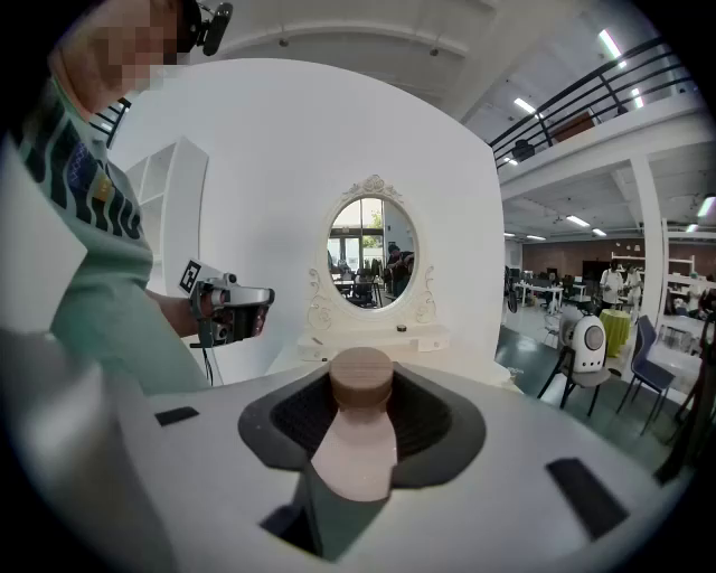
From the viewpoint of this photo, the table near (x=375, y=341) is 758 mm away.
When the round tan cap near (x=360, y=382) and the surface at (x=263, y=319) are compared by camera distance, the farther is the surface at (x=263, y=319).
Seen from the camera, the surface at (x=386, y=311) lies at a depth of 854 mm.
